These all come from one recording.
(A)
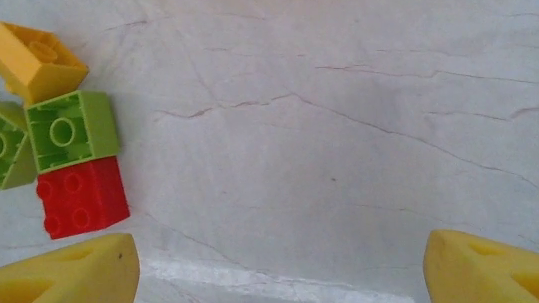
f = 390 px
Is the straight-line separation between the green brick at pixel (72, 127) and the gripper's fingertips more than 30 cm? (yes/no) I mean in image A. No
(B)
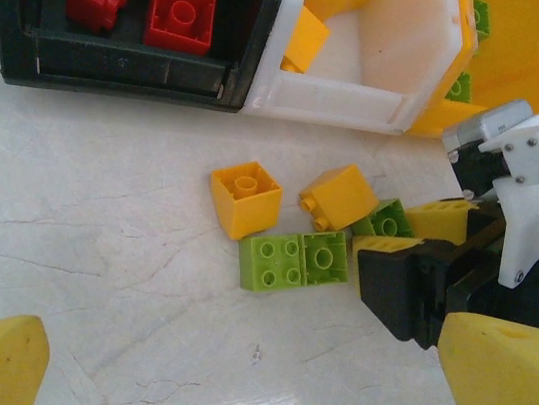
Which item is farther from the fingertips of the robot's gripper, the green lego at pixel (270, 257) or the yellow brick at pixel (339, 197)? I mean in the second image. The yellow brick
